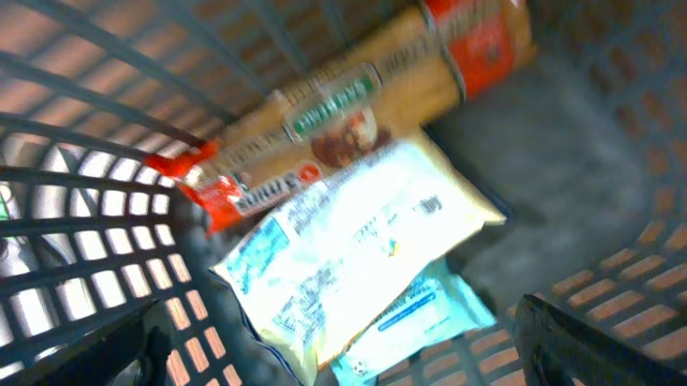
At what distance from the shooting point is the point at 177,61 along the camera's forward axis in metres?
0.19

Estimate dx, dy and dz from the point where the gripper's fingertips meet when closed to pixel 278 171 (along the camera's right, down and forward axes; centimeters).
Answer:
(-5.3, -5.3, 18.8)

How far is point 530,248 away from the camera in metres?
0.29

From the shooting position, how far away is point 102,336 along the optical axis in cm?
7.5

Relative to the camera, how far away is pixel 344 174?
0.29 m

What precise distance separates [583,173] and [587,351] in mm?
278

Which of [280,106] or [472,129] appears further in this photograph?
[472,129]

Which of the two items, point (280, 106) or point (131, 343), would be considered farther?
point (280, 106)

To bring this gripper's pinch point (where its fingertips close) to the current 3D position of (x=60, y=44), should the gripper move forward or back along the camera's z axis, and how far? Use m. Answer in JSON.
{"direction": "forward", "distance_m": 0.057}

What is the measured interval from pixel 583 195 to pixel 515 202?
53 mm

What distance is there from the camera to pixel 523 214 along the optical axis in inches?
11.80

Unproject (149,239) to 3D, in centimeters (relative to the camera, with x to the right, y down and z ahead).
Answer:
(-17.6, 4.1, 31.3)

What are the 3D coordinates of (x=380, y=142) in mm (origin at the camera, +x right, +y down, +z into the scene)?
(28, -42, 278)

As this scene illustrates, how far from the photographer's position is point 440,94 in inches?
10.38

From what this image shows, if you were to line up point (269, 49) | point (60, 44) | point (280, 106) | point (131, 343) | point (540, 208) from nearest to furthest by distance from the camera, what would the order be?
1. point (131, 343)
2. point (60, 44)
3. point (269, 49)
4. point (280, 106)
5. point (540, 208)

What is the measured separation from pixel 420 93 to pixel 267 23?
0.12 m

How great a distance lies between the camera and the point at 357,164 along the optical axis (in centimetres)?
28.6

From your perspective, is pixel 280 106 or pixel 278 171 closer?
pixel 280 106

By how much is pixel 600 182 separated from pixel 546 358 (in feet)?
0.89

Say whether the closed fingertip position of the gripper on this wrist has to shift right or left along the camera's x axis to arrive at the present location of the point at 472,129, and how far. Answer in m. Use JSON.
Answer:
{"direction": "right", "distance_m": 0.112}

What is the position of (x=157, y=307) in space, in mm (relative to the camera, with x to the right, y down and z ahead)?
(-49, 30, 91)

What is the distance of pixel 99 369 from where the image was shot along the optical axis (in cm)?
7.3

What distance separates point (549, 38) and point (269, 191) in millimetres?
249

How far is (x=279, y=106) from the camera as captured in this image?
0.26 metres

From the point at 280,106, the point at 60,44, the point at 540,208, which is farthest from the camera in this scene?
the point at 540,208

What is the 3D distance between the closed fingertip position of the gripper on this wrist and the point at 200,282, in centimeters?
28.3
